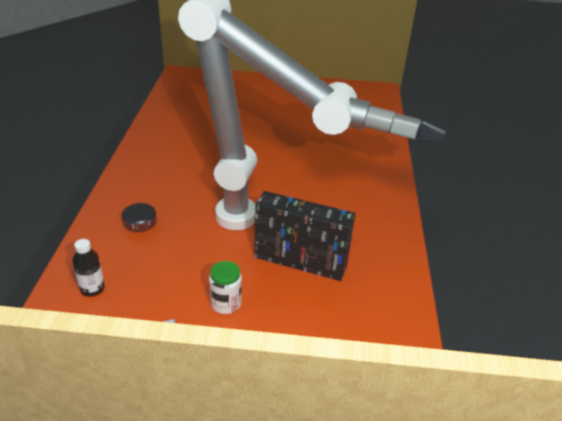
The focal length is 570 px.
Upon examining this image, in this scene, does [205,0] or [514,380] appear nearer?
[514,380]

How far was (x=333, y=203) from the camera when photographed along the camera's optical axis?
5.113ft

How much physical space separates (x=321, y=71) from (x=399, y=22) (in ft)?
1.10

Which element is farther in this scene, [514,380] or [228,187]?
[228,187]

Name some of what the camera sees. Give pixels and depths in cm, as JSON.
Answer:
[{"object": "jar", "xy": [225, 287], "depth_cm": 117.8}, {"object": "bottle", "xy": [88, 269], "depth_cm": 120.4}, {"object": "box", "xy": [303, 235], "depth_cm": 127.9}, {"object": "can", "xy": [139, 217], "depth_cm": 142.0}]

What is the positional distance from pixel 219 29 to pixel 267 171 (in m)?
0.58

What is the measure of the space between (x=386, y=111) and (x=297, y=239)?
13.52 inches

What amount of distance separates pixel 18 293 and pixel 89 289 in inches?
40.21

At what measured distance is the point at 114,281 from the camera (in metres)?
1.29

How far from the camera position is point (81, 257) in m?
1.19

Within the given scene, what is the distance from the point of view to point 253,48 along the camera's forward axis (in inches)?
46.01

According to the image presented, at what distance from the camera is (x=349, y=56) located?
2124mm

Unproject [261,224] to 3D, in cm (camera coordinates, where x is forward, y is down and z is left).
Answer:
(130.3, 3.3, 4.5)

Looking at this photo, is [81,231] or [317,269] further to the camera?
[81,231]

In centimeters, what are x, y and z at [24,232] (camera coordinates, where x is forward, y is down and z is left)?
(235.4, 9.3, 106.4)

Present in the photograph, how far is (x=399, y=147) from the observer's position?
1804 mm

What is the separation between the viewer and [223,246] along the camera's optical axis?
140.4 cm

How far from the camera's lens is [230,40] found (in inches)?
45.91
